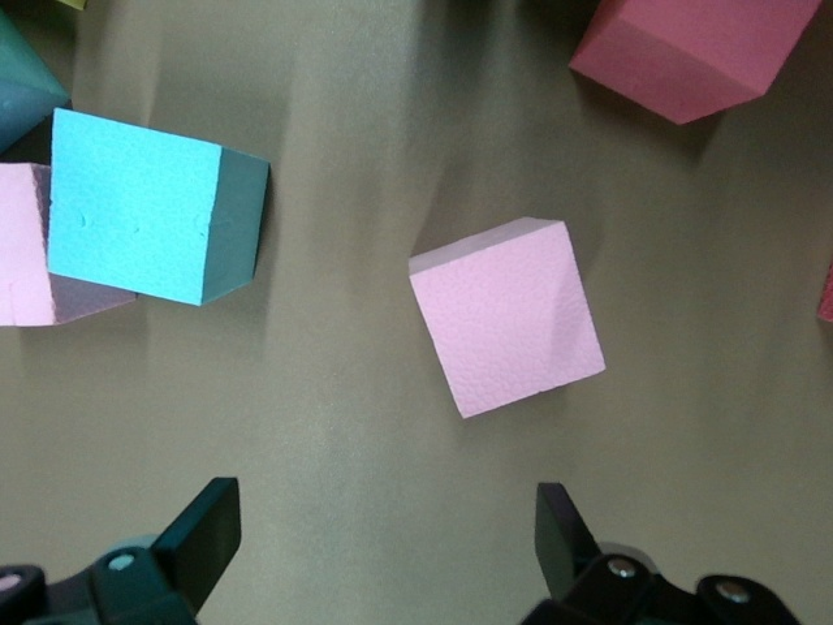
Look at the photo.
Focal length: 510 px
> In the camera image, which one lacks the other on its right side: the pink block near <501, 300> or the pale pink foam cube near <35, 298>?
The pink block.
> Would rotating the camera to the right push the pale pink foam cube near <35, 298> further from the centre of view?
Yes.
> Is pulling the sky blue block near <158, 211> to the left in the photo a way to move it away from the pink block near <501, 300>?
Yes.
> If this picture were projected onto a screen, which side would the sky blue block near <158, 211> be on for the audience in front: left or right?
Left.
